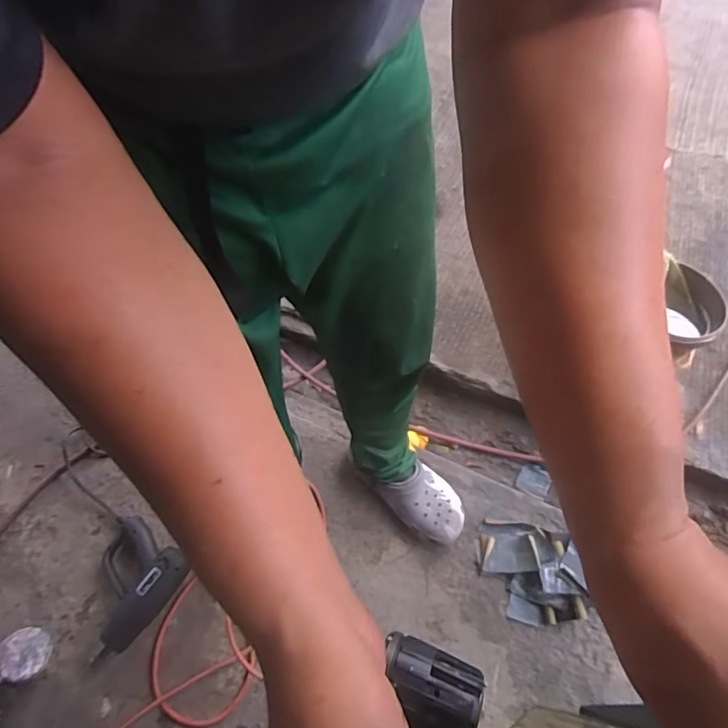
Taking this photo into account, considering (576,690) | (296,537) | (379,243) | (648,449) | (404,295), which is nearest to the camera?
(648,449)

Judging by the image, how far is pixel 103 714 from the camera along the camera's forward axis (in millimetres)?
878

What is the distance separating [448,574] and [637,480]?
881mm

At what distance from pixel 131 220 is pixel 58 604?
1048 mm

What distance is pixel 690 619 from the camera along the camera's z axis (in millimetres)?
169

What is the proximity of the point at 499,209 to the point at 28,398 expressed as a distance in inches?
52.77

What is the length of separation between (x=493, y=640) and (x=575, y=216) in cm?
94.4

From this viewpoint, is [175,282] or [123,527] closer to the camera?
[175,282]

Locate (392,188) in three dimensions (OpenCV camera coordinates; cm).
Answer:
(2.8, -17.3, 48.6)

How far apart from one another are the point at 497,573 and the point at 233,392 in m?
0.922

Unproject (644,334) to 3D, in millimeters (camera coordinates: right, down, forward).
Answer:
(117, -12, 206)

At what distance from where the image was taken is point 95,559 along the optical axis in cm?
100.4

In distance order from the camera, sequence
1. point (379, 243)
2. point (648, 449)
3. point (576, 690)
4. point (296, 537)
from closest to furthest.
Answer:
point (648, 449), point (296, 537), point (379, 243), point (576, 690)

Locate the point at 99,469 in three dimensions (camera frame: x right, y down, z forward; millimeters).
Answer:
(-601, 239, 1120)

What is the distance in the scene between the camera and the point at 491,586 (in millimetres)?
985

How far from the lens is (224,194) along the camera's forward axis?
16.85 inches

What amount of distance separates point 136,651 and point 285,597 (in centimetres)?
94.8

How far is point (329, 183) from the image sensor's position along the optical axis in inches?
18.09

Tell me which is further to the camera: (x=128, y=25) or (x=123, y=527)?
(x=123, y=527)

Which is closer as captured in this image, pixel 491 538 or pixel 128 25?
pixel 128 25

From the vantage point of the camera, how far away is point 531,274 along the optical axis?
0.219 meters

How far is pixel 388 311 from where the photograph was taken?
60.3cm

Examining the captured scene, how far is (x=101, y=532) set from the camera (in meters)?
1.033
